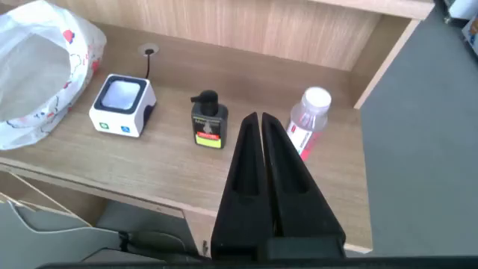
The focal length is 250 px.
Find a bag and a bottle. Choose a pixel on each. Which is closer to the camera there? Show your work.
Bag: at (52, 42), depth: about 62.9 cm
Bottle: at (308, 123), depth: about 36.5 cm
Comparison: 36.5 < 62.9
Answer: bottle
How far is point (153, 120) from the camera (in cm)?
54.6
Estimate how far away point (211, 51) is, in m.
0.714
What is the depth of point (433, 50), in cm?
210.6
